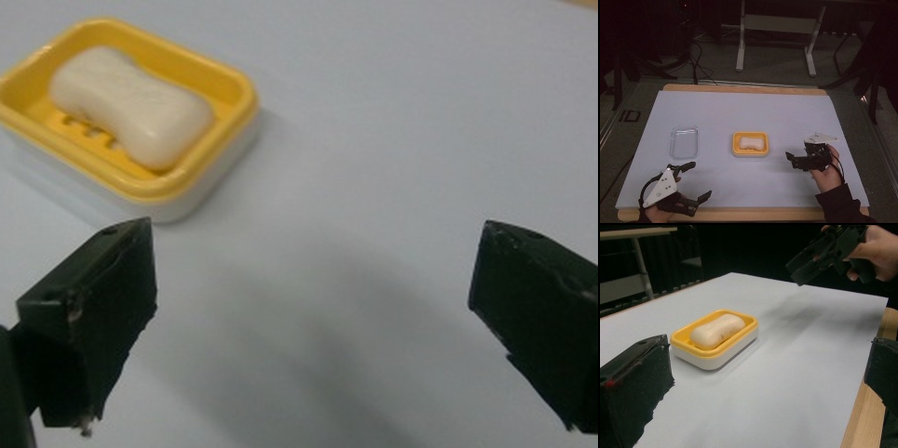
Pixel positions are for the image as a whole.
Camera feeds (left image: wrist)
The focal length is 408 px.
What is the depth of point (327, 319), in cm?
18.9
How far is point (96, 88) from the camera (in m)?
0.207
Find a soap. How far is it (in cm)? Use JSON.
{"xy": [130, 92], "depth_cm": 20.4}
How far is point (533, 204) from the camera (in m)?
0.223
